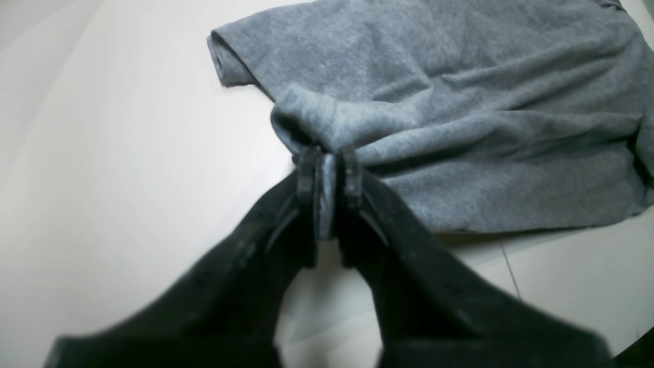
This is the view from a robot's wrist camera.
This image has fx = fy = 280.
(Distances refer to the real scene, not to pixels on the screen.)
A straight line from the spot at [26, 163] to the spot at [66, 101] would be 64 mm long.
Along the camera's viewing axis, the spot at [540, 293] is 238 mm out.
From the viewpoint of this photo, the spot at [100, 168] is 237 mm away.
The distance of the spot at [224, 275] from the spot at [99, 125] is about 273 mm.
Along the camera's viewing axis, the spot at [194, 252] is 226 mm out.
The z-distance from the camera to the spot at [224, 275] is 61 mm.
The spot at [26, 163] lies at roughly 232 mm from the camera.
Going straight from the spot at [540, 293] to the spot at [194, 252] covers 295 mm.
